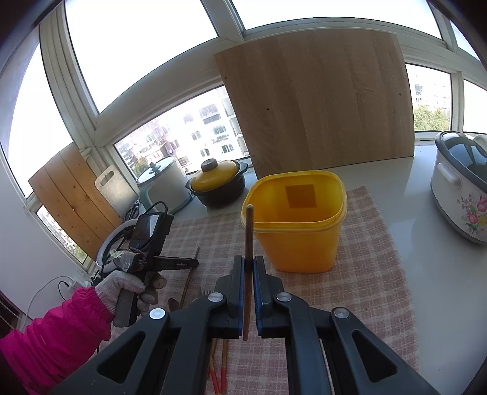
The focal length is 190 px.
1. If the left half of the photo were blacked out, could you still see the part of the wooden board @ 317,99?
yes
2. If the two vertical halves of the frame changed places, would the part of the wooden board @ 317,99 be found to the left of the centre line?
yes
